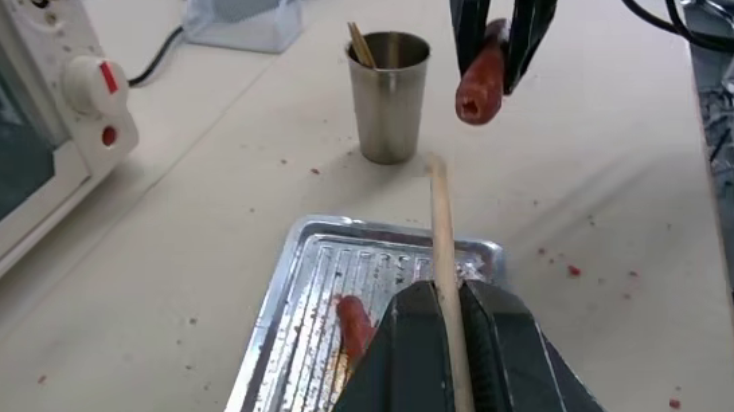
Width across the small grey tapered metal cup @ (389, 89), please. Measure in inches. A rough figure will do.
A gripper closing on the small grey tapered metal cup @ (389, 89) needs an opening of about 2 inches.

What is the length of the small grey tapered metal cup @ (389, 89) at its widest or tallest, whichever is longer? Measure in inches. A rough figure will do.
The estimated length of the small grey tapered metal cup @ (389, 89) is 4 inches.

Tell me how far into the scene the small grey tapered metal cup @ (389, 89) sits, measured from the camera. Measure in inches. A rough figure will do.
The small grey tapered metal cup @ (389, 89) sits 14 inches from the camera.

